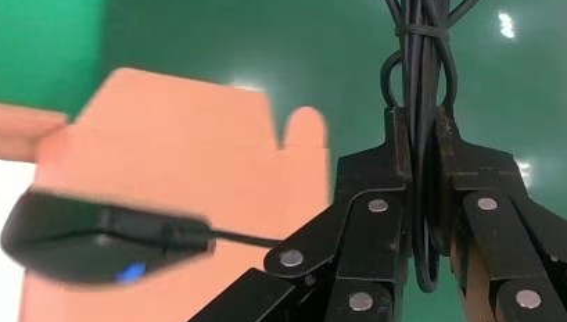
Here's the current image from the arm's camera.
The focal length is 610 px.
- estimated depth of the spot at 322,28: 0.700 meters
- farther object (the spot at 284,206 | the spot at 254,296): the spot at 284,206
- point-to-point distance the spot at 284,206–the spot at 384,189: 0.405 meters
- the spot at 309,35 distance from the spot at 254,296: 0.611 meters
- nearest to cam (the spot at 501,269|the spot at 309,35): the spot at 501,269
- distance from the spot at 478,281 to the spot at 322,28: 0.627 meters
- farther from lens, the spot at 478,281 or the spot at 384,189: the spot at 384,189
